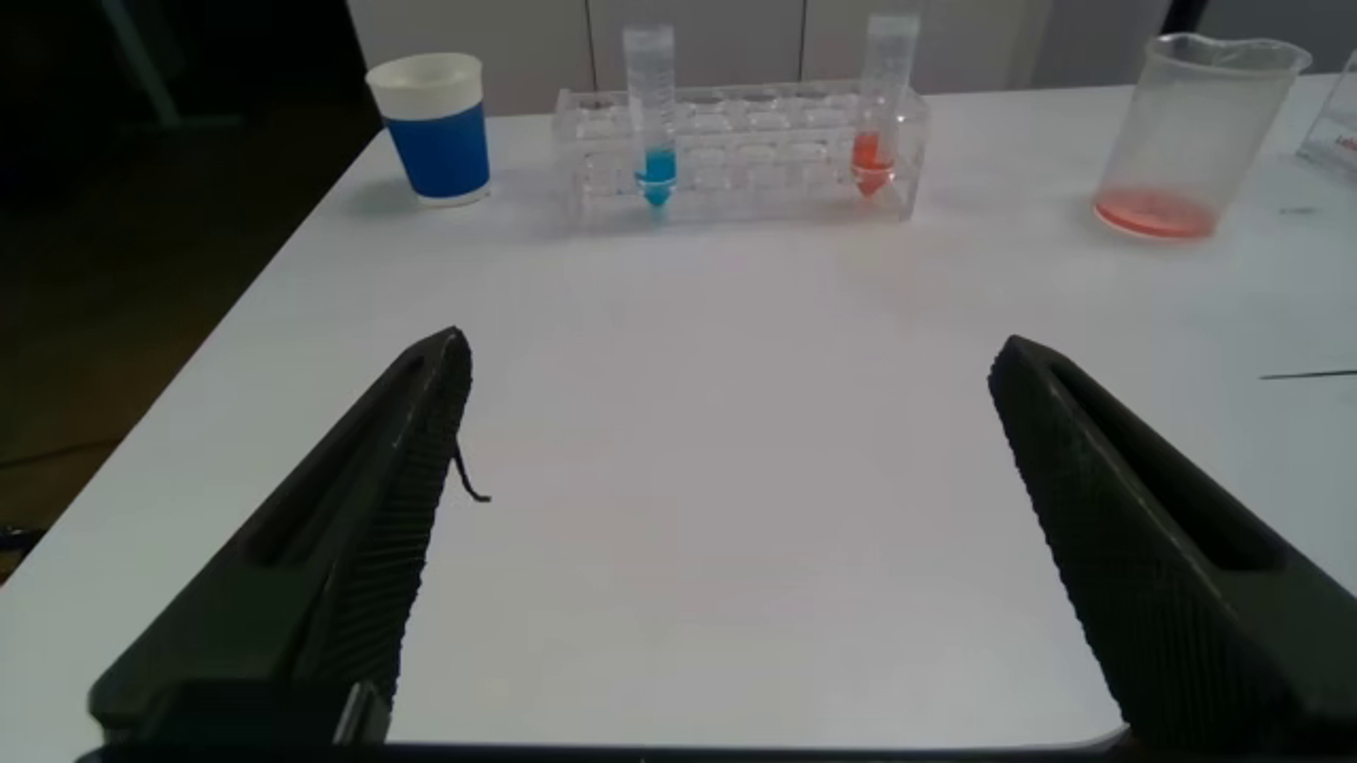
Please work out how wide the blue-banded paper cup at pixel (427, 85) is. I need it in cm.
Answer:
6.3
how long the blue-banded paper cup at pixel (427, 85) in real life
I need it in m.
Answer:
0.103
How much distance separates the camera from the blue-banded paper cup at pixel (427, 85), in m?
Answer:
0.441
